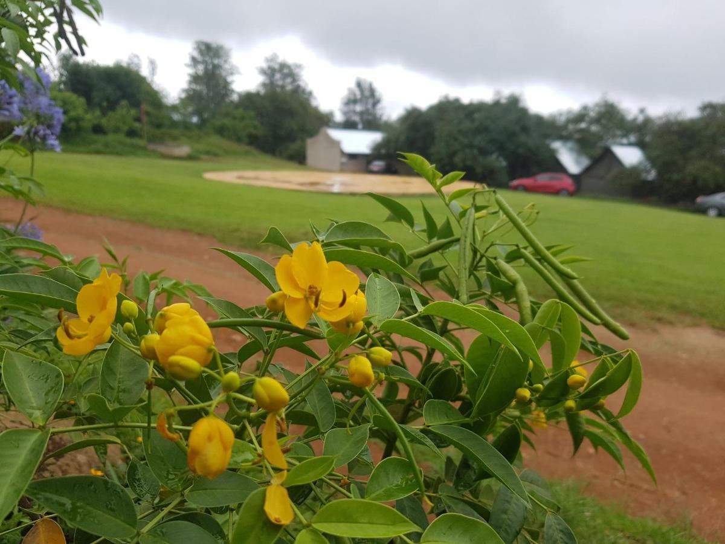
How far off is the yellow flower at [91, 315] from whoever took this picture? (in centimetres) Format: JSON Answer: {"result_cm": 30.3}
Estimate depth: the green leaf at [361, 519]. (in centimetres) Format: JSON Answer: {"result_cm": 29.9}
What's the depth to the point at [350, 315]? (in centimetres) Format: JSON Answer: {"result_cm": 30.3}
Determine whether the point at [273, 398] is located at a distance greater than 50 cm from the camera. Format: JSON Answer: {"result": false}
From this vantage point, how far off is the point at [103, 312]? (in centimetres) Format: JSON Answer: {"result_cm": 30.1}
